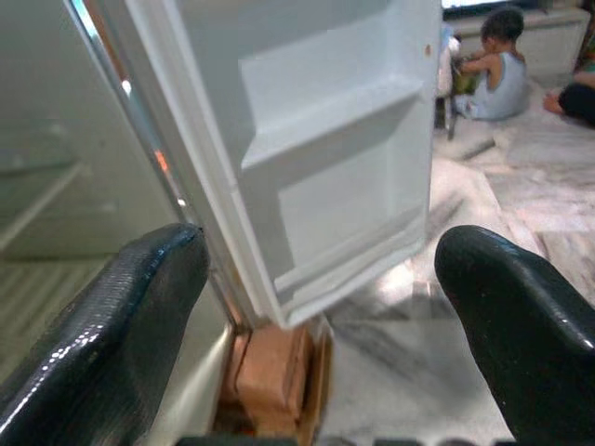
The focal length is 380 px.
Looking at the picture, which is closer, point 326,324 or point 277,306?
point 277,306

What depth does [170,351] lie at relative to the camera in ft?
0.259

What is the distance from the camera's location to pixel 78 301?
2.55 inches

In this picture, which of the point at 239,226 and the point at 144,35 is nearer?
the point at 144,35

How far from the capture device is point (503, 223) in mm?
1179

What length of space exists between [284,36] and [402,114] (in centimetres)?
22.9

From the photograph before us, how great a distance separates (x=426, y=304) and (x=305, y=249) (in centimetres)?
48.0

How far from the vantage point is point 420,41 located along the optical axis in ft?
1.712

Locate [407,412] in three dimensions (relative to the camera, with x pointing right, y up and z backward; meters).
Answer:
(0.233, -0.412, -0.822)

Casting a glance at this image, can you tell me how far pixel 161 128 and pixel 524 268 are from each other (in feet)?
1.526

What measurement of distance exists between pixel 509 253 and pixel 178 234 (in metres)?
0.074

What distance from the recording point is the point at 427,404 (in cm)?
82.8

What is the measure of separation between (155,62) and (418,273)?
90.3 cm

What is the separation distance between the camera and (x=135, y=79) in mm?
428

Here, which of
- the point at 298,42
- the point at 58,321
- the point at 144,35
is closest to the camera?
the point at 58,321

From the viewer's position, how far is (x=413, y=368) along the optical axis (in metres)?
0.888

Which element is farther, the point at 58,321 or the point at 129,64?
the point at 129,64

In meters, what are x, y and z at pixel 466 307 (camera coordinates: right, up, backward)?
(0.041, -0.021, -0.093)

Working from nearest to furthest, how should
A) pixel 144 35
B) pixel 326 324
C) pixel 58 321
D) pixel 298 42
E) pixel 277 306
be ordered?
pixel 58 321, pixel 144 35, pixel 298 42, pixel 277 306, pixel 326 324

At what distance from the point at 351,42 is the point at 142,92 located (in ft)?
0.957

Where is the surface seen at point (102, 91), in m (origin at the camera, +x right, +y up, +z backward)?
(-0.225, 0.149, -0.432)

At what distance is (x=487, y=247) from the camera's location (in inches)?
3.39

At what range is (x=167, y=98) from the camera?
410 millimetres
